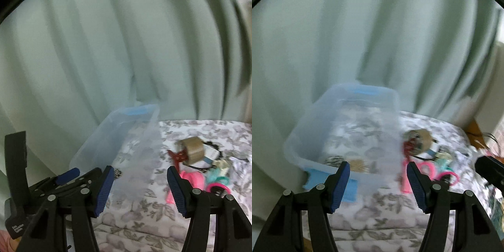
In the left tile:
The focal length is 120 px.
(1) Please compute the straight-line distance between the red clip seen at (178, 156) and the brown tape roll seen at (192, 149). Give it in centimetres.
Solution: Around 6.4 centimetres, point to point.
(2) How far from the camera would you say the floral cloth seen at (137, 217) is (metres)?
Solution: Somewhere near 0.257 metres.
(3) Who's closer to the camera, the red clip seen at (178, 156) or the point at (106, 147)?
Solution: The red clip seen at (178, 156) is closer.
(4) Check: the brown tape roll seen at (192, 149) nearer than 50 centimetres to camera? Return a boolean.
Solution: True
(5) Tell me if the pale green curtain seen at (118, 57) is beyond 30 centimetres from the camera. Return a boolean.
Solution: True
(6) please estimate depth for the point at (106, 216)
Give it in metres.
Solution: I'd estimate 0.289 metres.
